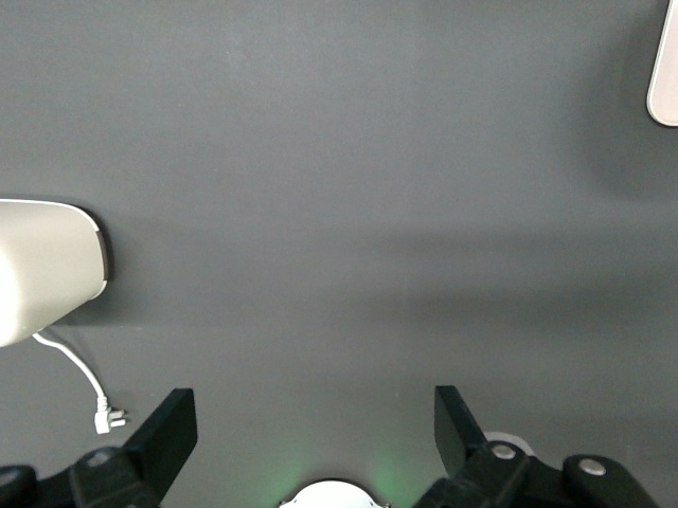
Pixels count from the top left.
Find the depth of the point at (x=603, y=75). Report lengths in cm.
roughly 46.9 cm

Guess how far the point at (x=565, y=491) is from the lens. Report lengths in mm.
roughly 97 mm

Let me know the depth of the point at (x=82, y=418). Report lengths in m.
roughly 0.648 m

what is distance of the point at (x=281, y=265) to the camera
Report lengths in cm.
roughly 55.6 cm

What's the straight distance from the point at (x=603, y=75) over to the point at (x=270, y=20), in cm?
roughly 38.7 cm

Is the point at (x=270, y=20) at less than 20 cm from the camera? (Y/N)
N

